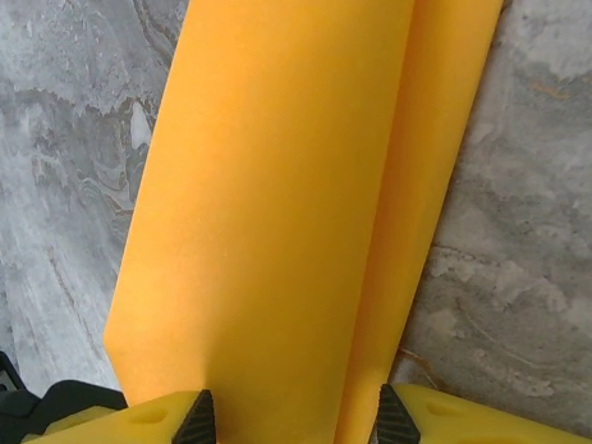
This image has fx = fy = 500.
[request] How far does the spot at pixel column 380, row 340 lie from the point of view of this shot? I need it in millimetres.
[reply] approximately 93 mm
[request] What's the distance to the spot at pixel column 561, row 36 from the camera position? I need it in millimetres.
[reply] approximately 66 mm
[request] How much farther from the viewer is the spot at pixel column 104, row 261 than the spot at pixel column 469, row 142? I need it in millimetres.
[reply] approximately 175 mm
[request] Identify whichever of the spot at pixel column 5, row 51 and the spot at pixel column 239, row 198 lies farther from the camera.
[reply] the spot at pixel column 5, row 51
[request] How far does the camera sit from the spot at pixel column 77, row 291? I need it in millimetres.
[reply] approximately 311 mm
